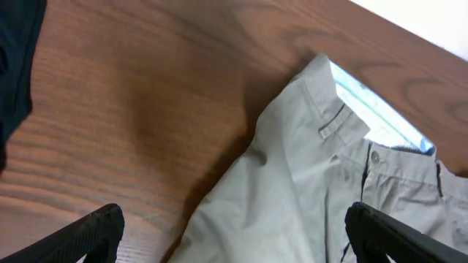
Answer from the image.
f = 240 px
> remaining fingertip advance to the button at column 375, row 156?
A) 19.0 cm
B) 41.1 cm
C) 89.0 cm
A) 19.0 cm
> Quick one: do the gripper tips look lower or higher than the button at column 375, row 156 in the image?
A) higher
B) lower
B) lower
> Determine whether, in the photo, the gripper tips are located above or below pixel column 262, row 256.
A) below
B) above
B) above
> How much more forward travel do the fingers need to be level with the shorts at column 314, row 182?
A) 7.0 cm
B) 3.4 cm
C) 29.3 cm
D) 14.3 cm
D) 14.3 cm
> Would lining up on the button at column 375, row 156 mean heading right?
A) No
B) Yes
B) Yes
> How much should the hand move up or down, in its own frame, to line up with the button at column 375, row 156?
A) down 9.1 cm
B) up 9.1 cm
A) down 9.1 cm
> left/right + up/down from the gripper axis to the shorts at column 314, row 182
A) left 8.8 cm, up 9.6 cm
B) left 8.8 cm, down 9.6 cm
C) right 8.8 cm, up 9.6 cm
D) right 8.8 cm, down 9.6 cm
D) right 8.8 cm, down 9.6 cm
